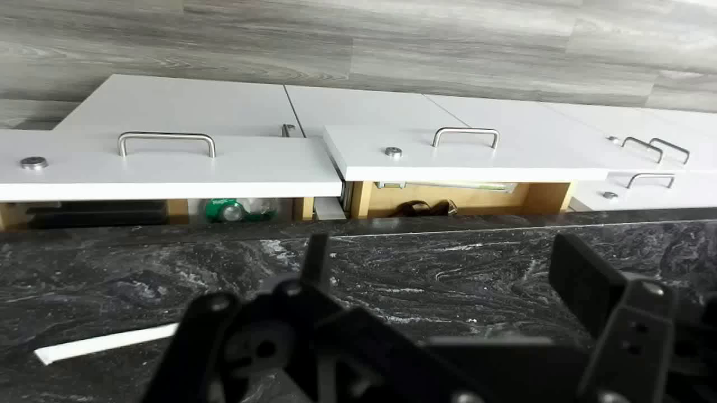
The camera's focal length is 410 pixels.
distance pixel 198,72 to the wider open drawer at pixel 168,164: 78.7 cm
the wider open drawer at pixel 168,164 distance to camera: 50.9 cm
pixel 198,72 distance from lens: 118.5 cm
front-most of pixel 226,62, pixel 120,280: Pixel 120,280
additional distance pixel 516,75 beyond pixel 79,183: 104.3 cm
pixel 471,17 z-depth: 133.1 cm
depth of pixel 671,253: 68.7 cm
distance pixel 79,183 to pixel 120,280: 11.5 cm
